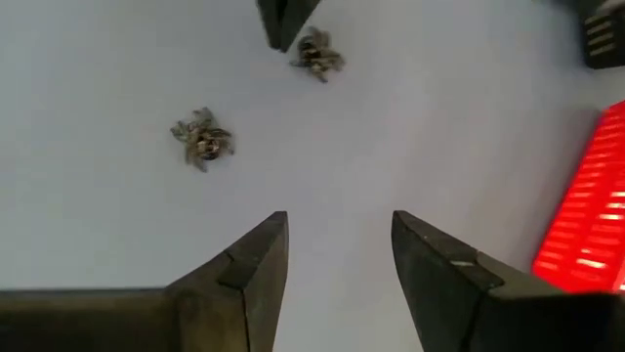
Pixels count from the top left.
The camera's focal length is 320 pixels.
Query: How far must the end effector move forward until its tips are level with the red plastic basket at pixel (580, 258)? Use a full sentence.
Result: For the fingertips to be even with the red plastic basket at pixel (580, 258), the arm must advance 5.0 centimetres.
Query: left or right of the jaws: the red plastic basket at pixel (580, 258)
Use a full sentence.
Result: Compared with the jaws, the red plastic basket at pixel (580, 258) is off to the right.
